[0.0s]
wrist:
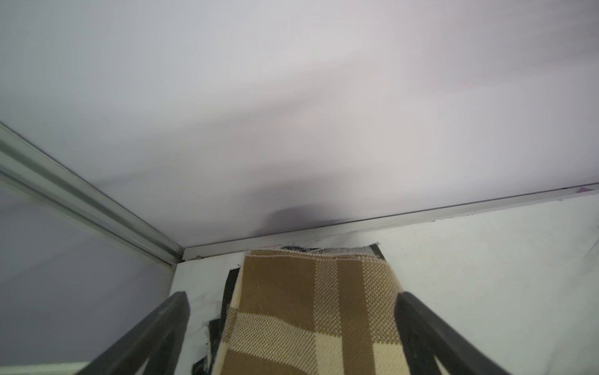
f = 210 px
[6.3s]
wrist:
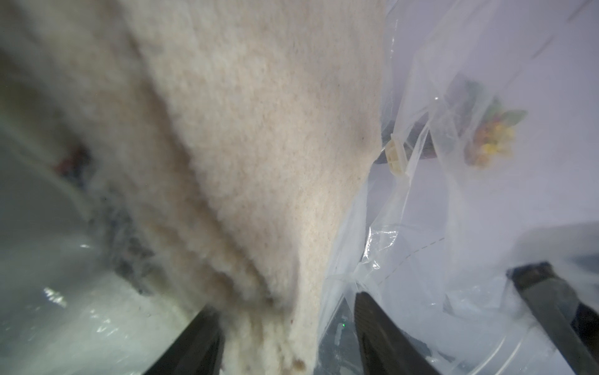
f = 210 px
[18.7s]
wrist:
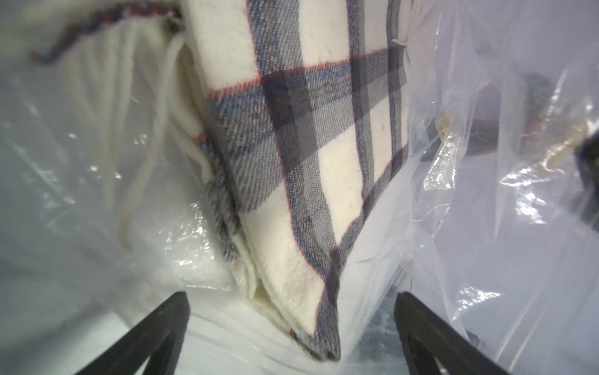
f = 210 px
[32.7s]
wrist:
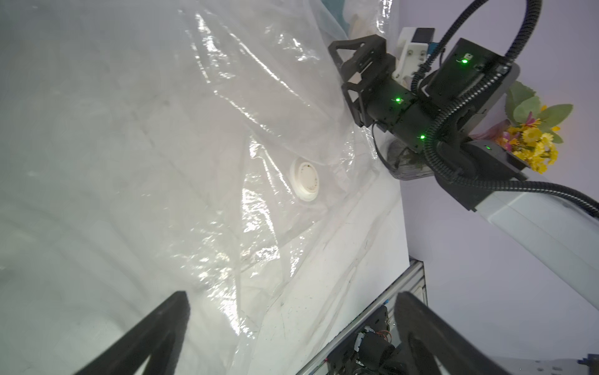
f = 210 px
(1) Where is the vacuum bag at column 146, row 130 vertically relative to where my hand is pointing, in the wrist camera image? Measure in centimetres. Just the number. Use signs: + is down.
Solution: -3.0
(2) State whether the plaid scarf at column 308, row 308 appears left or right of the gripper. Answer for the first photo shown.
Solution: right
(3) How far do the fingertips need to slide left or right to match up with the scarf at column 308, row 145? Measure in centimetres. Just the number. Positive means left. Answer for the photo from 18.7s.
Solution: -0.9
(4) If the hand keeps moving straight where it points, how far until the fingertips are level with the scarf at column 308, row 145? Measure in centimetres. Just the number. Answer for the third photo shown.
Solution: 8.8
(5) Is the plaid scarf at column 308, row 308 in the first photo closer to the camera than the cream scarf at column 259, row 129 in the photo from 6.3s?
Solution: no
